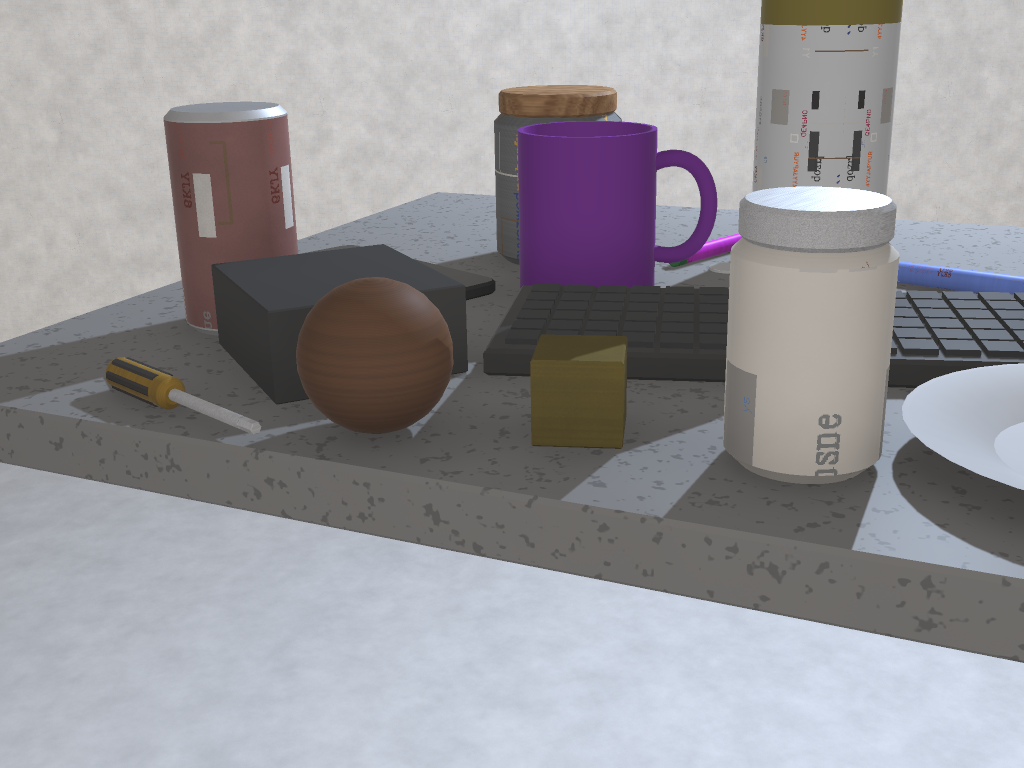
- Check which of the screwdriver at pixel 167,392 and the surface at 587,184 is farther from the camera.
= surface at 587,184
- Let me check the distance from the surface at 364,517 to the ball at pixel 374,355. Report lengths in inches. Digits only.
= 2.6
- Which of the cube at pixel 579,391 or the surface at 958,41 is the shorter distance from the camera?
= cube at pixel 579,391
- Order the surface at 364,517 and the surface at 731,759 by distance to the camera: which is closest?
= surface at 364,517
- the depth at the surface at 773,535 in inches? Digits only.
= 16.0
